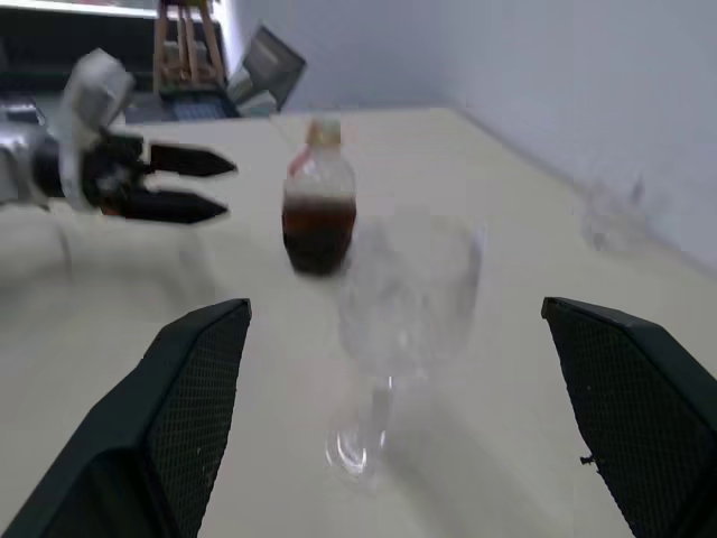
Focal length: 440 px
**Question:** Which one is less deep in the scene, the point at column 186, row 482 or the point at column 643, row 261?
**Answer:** the point at column 186, row 482

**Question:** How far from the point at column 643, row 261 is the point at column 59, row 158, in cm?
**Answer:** 62.7 cm

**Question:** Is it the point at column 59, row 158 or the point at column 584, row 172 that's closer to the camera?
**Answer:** the point at column 59, row 158

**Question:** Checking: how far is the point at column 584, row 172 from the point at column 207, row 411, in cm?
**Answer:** 73.0 cm

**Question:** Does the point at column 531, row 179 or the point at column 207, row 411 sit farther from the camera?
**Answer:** the point at column 531, row 179

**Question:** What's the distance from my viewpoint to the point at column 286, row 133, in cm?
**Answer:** 71.9 cm

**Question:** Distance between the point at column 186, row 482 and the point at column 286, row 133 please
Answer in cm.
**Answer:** 70.4 cm

